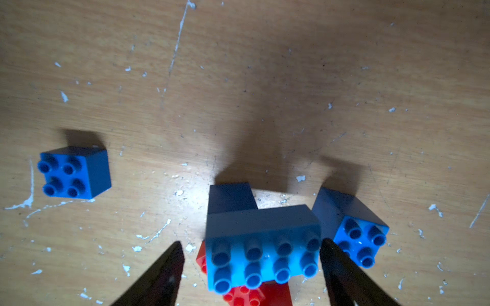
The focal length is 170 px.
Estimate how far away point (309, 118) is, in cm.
13.0
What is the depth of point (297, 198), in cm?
14.5
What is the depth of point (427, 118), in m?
0.129
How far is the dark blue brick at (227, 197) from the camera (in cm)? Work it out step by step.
Real size ~ 3.1 cm
Edge pixels: (208, 200), (253, 194)
Size in the image = sqrt((253 - 208)**2 + (200 - 194)**2) = 45 px
Depth = focal length * real size / size in the image = 170 * 3.1 / 45 = 11.7 cm
